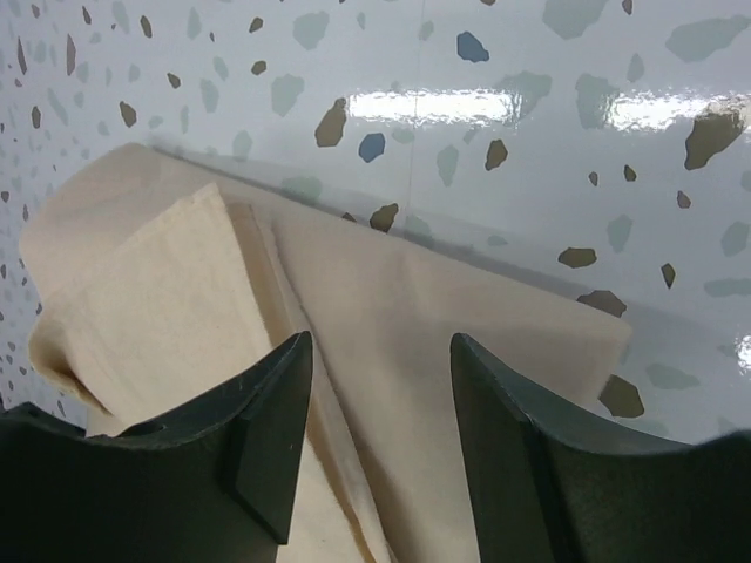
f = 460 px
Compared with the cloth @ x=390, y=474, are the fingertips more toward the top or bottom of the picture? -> Top.
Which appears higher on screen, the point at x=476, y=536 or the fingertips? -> The fingertips.
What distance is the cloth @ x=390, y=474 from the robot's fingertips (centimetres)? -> 8.7 centimetres.
